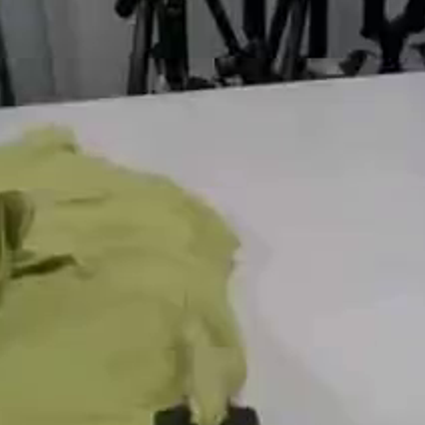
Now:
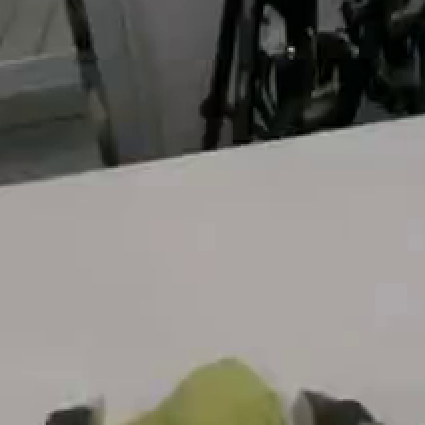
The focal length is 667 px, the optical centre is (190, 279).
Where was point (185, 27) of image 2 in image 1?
[105, 77]
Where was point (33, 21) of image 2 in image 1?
out of view
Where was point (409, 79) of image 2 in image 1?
hidden
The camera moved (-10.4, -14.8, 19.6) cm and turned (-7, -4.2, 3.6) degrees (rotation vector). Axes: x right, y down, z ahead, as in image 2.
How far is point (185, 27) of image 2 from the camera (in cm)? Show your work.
Match in image 1: (105, 77)
Lens distortion: small
With the camera's turn undone = (105, 77) rotated by (7, 4.2, -3.6) degrees = (136, -9)
Parallax in x = 136 − 185 = -49 px
Pixels from centre = 136 − 190 = -54 px
Depth = (focal length × move right − pixels from centre × move ahead) ÷ parallax = (667 × (-10.4) − (-54) × 19.6) ÷ (-49) = (-6936.8 − (-1058.4)) ÷ (-49) = -5878.4 ÷ (-49) = 120.0 cm
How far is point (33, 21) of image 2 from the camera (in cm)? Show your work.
Match in image 1: out of view, so can't triangulate
Estimated depth ≈ 89.6 cm
